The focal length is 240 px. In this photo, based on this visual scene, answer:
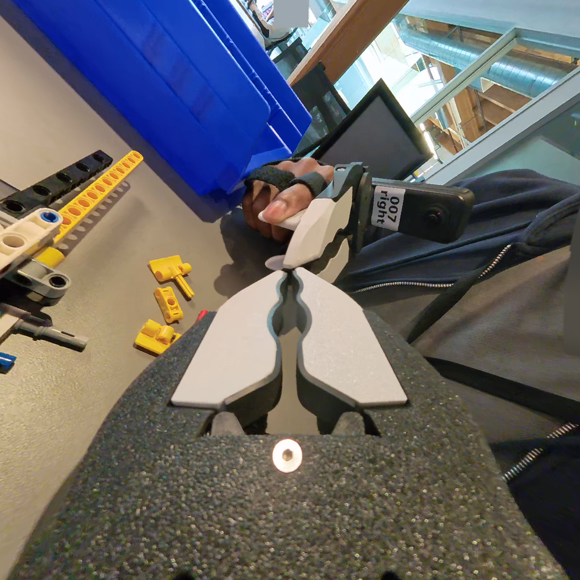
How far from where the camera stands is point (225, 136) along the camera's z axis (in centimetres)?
19.5

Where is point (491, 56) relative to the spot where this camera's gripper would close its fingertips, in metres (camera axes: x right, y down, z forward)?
(1.791, -2.062, 2.016)

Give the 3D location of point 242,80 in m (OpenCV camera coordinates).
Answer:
(-0.033, -0.145, 0.169)

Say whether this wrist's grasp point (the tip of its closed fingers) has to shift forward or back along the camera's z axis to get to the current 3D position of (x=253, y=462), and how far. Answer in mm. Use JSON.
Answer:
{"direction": "back", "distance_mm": 95}

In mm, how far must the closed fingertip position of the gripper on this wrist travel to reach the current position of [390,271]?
205

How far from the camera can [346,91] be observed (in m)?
3.747

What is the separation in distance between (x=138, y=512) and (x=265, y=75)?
425mm

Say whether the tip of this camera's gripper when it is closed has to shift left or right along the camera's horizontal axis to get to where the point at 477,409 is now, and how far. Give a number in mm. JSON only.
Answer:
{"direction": "right", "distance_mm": 149}

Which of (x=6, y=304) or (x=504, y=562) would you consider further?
(x=6, y=304)

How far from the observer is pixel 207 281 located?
190mm

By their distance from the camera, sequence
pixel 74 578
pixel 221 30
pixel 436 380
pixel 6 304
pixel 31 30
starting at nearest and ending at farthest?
1. pixel 74 578
2. pixel 436 380
3. pixel 6 304
4. pixel 31 30
5. pixel 221 30

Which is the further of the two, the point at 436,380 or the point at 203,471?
the point at 436,380

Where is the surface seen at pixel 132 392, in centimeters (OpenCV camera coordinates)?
(-4.3, 2.8, 6.6)

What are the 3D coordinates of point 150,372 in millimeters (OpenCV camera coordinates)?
(-41, 24, 72)

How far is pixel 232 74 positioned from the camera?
0.169 m

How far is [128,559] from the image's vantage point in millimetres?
38

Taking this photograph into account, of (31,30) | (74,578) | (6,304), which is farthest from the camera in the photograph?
(31,30)

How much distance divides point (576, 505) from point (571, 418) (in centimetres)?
5.0

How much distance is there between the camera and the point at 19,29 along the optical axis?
176mm

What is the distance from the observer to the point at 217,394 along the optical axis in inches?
2.58

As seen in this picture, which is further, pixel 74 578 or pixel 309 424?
pixel 309 424

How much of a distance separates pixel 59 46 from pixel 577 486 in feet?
1.579

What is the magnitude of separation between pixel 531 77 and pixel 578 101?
2.883 feet

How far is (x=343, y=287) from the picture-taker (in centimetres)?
34.0

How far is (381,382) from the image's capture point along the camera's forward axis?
0.068 metres

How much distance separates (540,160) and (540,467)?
8.196ft

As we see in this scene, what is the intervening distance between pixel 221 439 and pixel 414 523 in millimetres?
38
